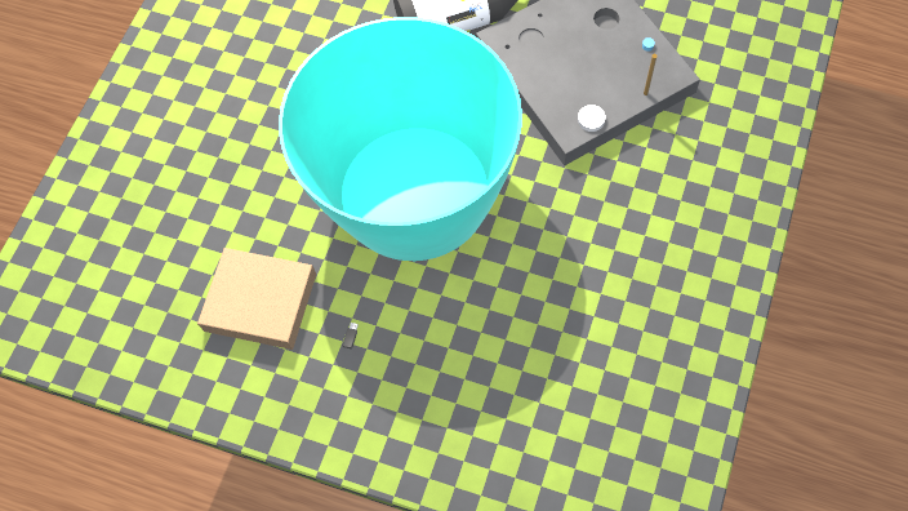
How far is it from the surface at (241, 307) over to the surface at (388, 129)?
approximately 10.4 in
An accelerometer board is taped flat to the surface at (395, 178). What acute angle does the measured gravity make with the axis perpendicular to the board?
approximately 0 deg
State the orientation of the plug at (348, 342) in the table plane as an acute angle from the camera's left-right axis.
approximately 76 deg
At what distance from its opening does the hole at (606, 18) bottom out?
approximately 0.6 in
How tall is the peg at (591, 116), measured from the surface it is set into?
approximately 0.3 in
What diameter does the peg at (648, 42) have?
approximately 0.5 in
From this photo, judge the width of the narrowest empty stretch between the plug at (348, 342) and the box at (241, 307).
approximately 2.0 in
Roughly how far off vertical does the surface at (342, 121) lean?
approximately 14 deg
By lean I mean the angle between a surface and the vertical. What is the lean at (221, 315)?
approximately 90 deg
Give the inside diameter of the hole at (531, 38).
approximately 1.2 in
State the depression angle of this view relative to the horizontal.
approximately 65 deg
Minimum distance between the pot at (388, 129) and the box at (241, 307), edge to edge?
approximately 2.0 in
